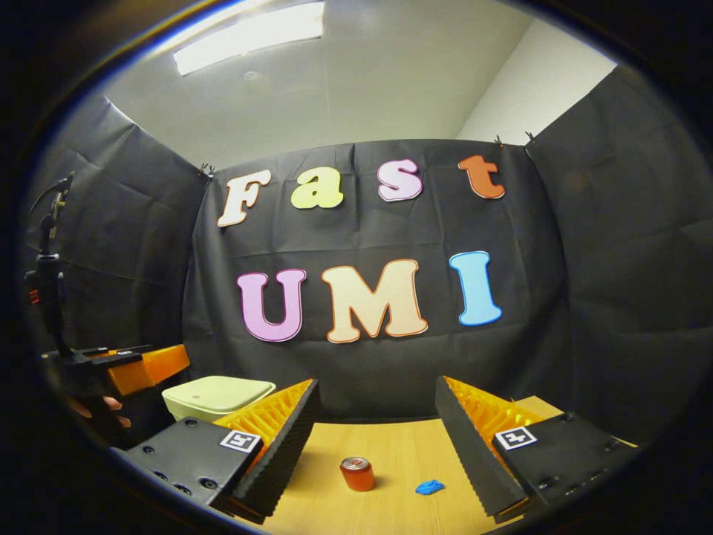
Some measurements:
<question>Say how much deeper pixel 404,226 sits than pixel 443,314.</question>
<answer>Something like 136 mm.</answer>
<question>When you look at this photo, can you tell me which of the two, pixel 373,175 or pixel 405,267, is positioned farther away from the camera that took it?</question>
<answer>Pixel 373,175 is more distant.</answer>
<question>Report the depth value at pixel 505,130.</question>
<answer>Close to 1331 mm.</answer>
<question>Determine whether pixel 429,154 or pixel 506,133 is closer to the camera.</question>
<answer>Pixel 429,154 is in front.</answer>
